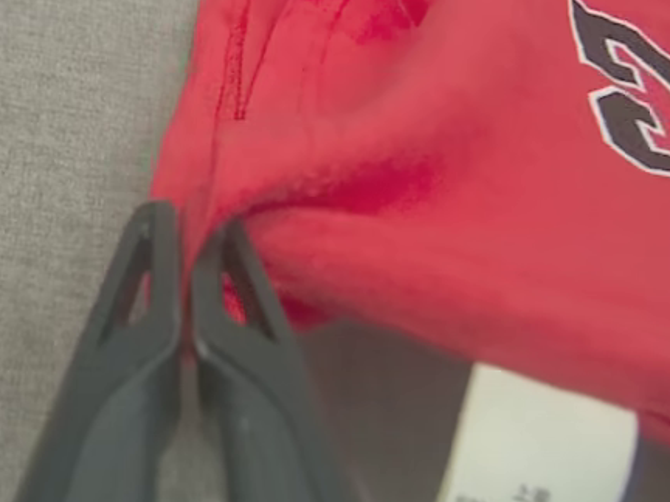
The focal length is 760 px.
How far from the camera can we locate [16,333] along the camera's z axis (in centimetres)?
16.7

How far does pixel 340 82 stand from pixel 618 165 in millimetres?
81

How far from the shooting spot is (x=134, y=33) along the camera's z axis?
0.23m

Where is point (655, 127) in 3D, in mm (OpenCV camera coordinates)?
(98, -39, 253)

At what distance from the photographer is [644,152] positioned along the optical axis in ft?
0.79

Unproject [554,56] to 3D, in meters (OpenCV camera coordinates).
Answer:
(0.069, -0.062, 0.252)

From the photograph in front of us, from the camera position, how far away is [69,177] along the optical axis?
19.0 cm

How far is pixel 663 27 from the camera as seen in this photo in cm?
30.5

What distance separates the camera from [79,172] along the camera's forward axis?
0.629ft

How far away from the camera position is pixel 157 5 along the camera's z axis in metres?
0.23

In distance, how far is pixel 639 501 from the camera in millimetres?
207
